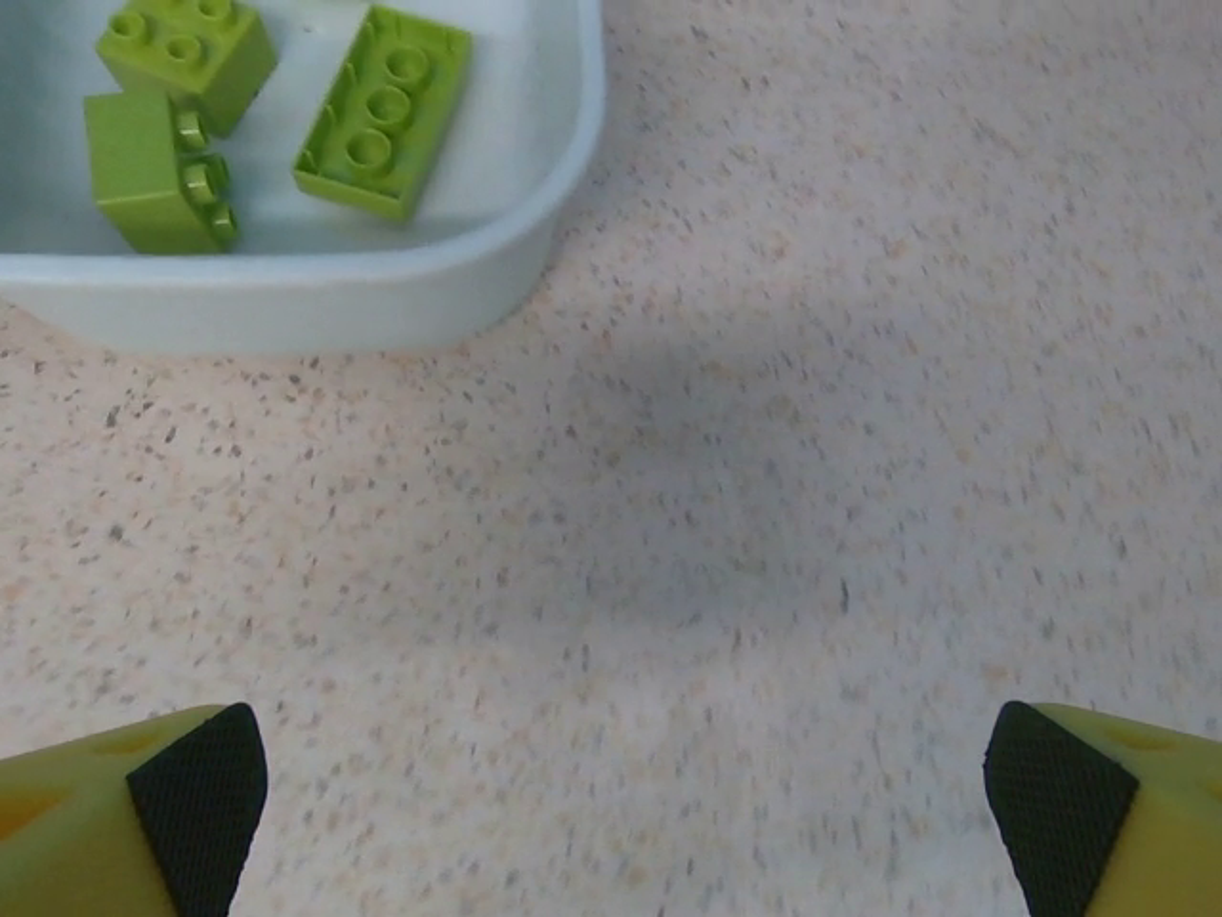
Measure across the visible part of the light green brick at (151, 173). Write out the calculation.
Physical span ~ 3.5 cm
Edges: (91, 180), (226, 166)
Span in pixels = sqrt((226 - 91)**2 + (180 - 166)**2) = 136 px
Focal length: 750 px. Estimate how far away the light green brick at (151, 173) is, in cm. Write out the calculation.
Distance from the camera = focal length * physical span / span in pixels = 750 * 3.5 / 136 = 19.3 cm
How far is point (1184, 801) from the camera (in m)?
0.065
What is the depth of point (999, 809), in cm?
9.1
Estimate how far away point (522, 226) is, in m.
0.152
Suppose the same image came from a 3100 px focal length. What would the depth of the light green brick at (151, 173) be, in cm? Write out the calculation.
Distance from the camera = focal length * physical span / span in pixels = 3100 * 3.5 / 136 = 79.8 cm
